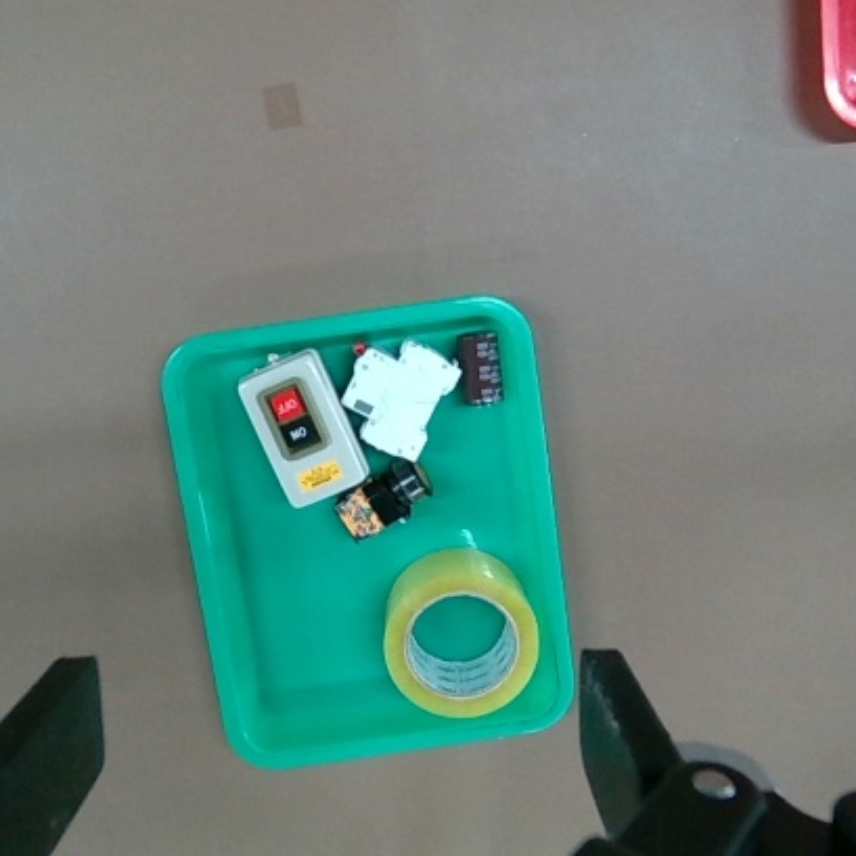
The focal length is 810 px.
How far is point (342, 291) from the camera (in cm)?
57.6
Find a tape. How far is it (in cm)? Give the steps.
Location: (457, 570)
Edges: (462, 549), (462, 718)
Apparent size = 718 - 549 = 169 px
Physical size ≈ 12.0 cm
Distance = focal length × physical size / apparent size = 810 × 12.0 / 169 = 57.5 cm
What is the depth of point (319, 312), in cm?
57.8
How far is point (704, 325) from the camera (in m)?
0.584
